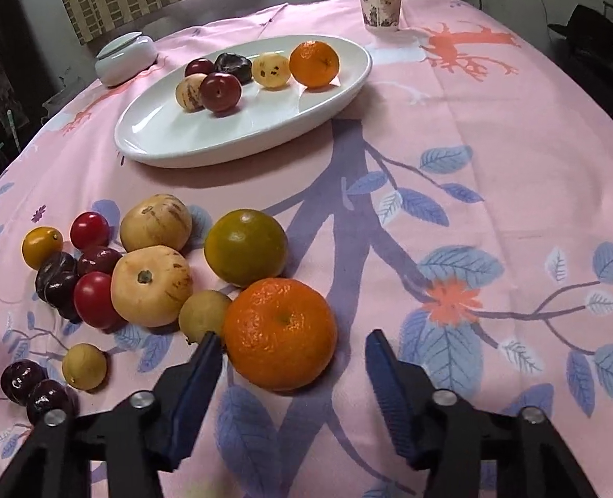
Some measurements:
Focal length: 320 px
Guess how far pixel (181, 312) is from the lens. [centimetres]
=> 13.8 centimetres
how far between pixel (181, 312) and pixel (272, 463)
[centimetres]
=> 7.9 centimetres
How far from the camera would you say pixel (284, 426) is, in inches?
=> 4.6 inches
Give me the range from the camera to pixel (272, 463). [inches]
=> 4.2 inches
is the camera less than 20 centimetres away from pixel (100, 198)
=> no
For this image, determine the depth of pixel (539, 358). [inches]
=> 4.1 inches
